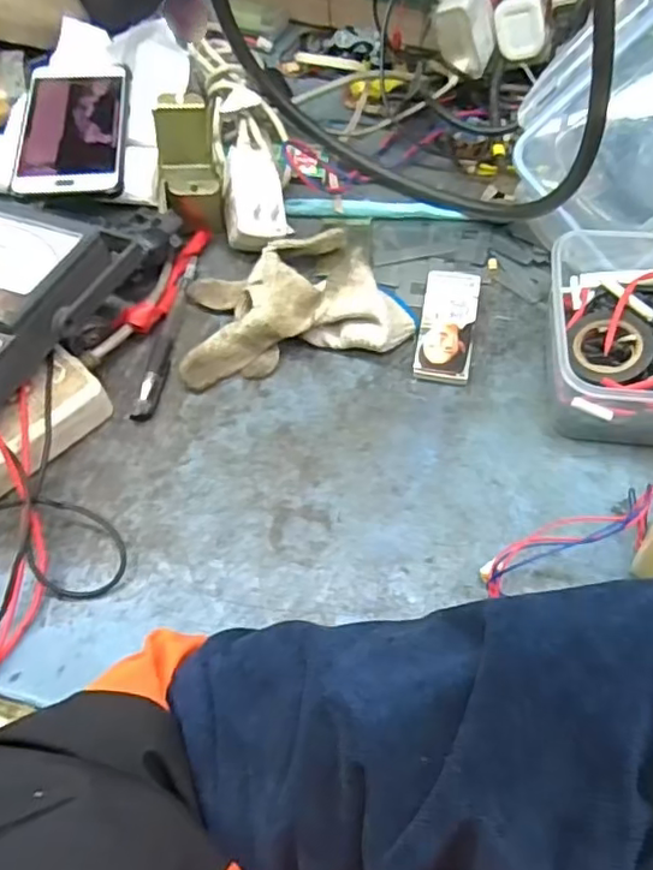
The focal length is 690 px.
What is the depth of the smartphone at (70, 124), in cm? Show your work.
Edge pixels: (66, 73), (66, 196)
Physical span parallel to the image plane ≈ 9.6 cm
Span in the image = 196 - 73 = 123 px
Distance = focal length * physical span / span in the image = 690 * 9.6 / 123 = 53.9 cm
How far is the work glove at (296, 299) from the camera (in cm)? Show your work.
Edge pixels: (178, 371), (414, 321)
Physical span parallel to the image plane ≈ 16.7 cm
Span in the image = sqrt((414 - 178)^2 + (371 - 321)^2) = 241 px
Distance = focal length * physical span / span in the image = 690 * 16.7 / 241 = 47.8 cm
